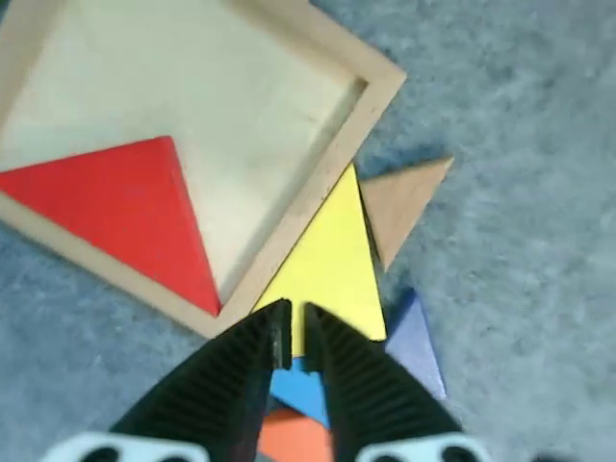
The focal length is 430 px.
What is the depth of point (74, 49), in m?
0.150
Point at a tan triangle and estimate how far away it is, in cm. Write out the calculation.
Pixel: (399, 197)
Opposite edges: (365, 180), (421, 214)
Span in pixels = sqrt((421 - 365)^2 + (214 - 180)^2) = 66 px
Real span ≈ 2.4 cm
Distance = focal length * real span / span in pixels = 430 * 2.4 / 66 = 15.6 cm
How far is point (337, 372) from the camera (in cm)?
9.8
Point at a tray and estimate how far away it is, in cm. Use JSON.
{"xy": [375, 91], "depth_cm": 14.8}
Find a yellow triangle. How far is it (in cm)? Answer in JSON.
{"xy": [327, 270], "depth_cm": 16.2}
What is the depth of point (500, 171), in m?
0.162
